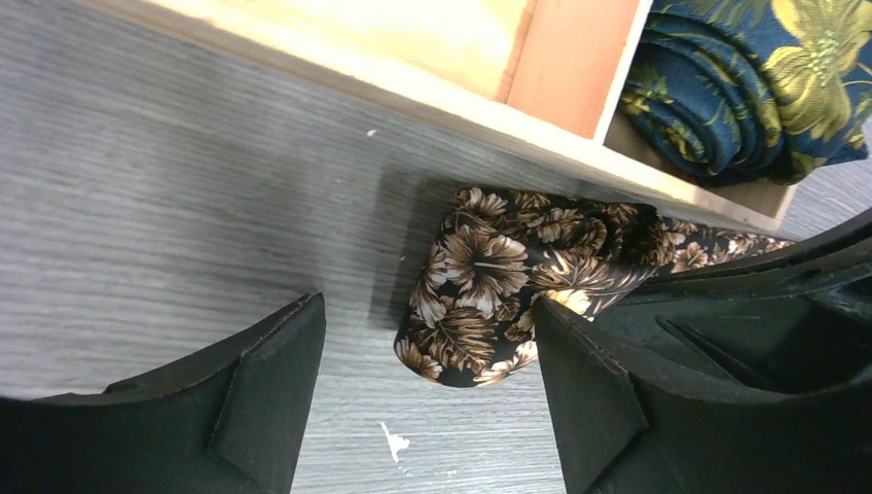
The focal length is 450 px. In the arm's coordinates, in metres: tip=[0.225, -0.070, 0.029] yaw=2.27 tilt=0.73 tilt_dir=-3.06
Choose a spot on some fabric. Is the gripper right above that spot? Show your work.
Fabric: at (528, 246)
Where the gripper would land: (428, 303)
Error right in the image ~ 0.024 m
Error up in the image ~ 0.021 m
Image right, in the arm's axes = (cos(yaw), sin(yaw)) = (cos(2.27), sin(2.27)) = (-0.644, 0.765)
Image up, in the arm's axes = (-sin(yaw), cos(yaw)) = (-0.765, -0.644)
Move = error right * image right + error up * image up = 0.024 * (-0.644, 0.765) + 0.021 * (-0.765, -0.644) = (-0.032, 0.005) m
Target = tip + move = (0.225, -0.070) + (-0.032, 0.005) = (0.193, -0.065) m
Length of the move = sqrt((-0.032)**2 + 0.005**2) = 0.032 m
Lined up (within 0.02 m)? 0.032 >= 0.02, so no
